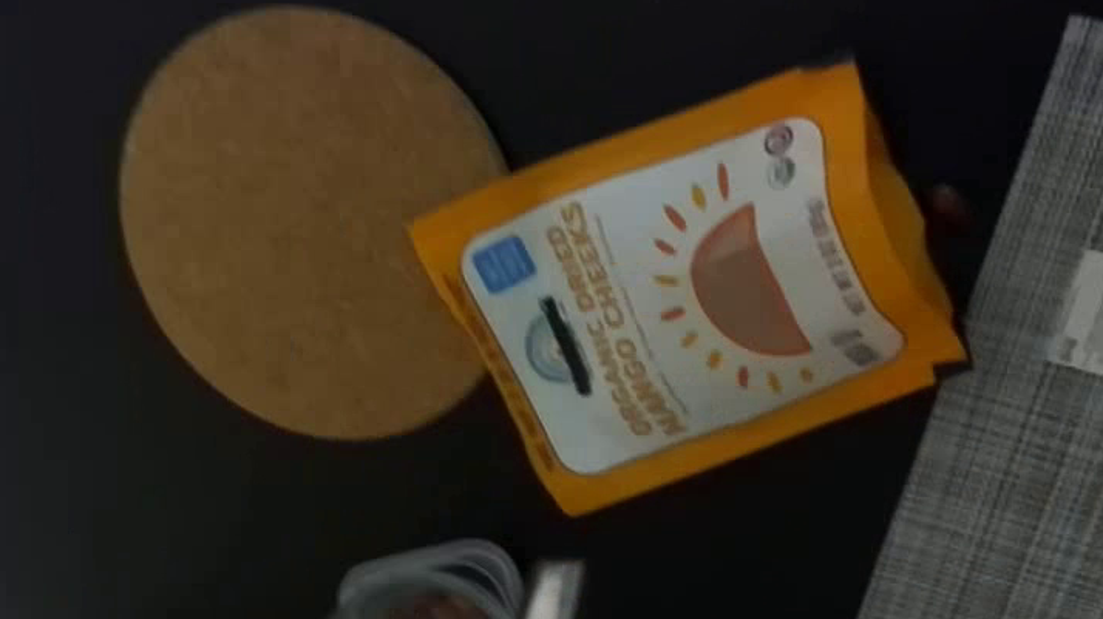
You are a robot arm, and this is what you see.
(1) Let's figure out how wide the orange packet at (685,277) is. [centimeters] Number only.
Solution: 18.4
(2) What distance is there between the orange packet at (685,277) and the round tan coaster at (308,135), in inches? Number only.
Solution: 6.6
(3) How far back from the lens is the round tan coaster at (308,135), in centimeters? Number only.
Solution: 45.7
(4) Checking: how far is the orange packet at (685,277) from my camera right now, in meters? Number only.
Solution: 0.421
